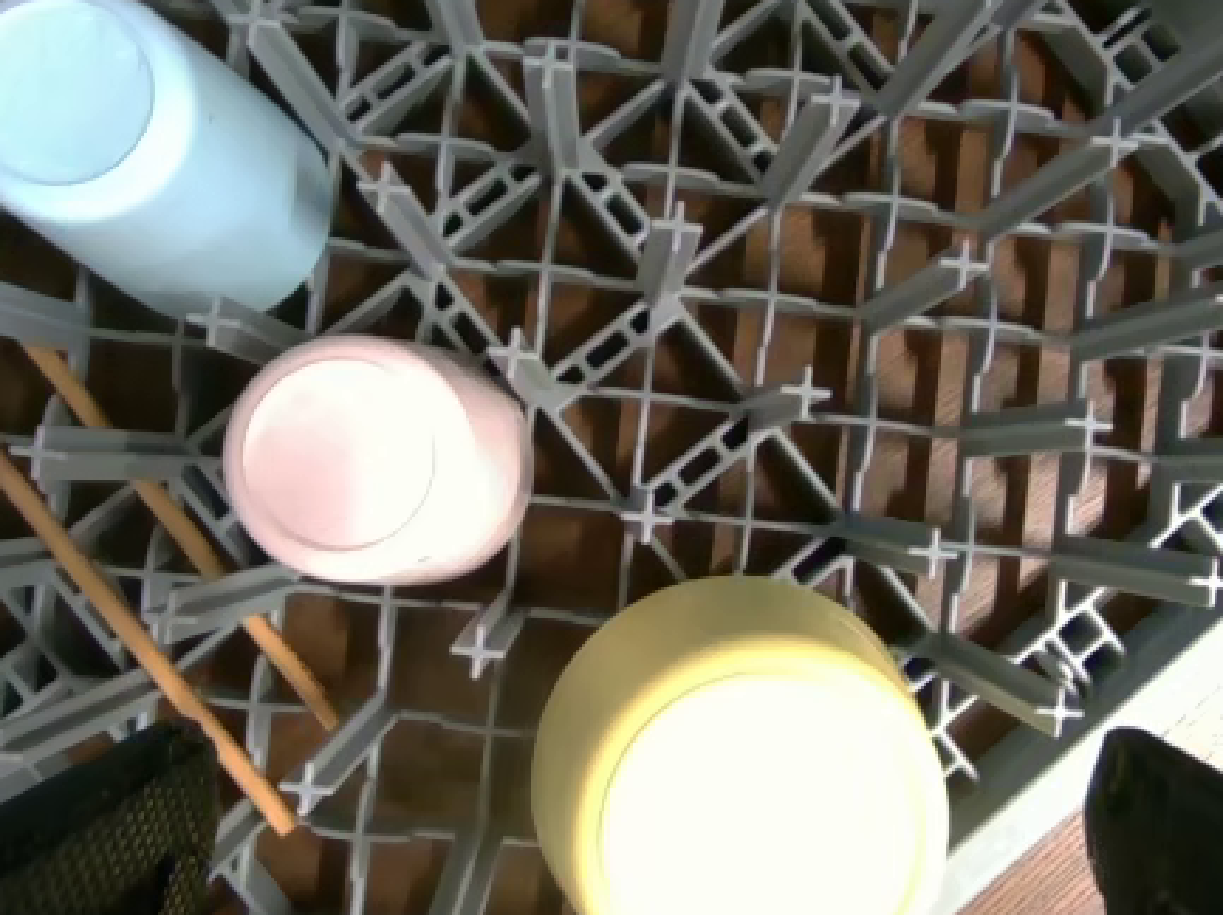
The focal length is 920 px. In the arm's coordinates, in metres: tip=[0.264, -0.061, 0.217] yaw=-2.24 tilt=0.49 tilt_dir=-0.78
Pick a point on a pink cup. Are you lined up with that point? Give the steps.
Pink cup: at (377, 450)
Spot straight below the gripper: (612, 575)
Gap right in the image ≈ -0.055 m
Gap up in the image ≈ 0.038 m
Image right, in the arm's axes = (cos(yaw), sin(yaw)) = (cos(-2.24), sin(-2.24)) = (-0.620, -0.784)
Image up, in the arm's axes = (-sin(yaw), cos(yaw)) = (0.784, -0.620)
Move = gap right × image right + gap up × image up = -0.055 × (-0.620, -0.784) + 0.038 × (0.784, -0.620) = (0.064, 0.020) m
Target = tip + move = (0.264, -0.061) + (0.064, 0.020) = (0.328, -0.041) m
Length of the move = √(0.064² + 0.020²) = 0.067 m
Lined up (within 0.02 m)? 0.067 ≥ 0.02, so no
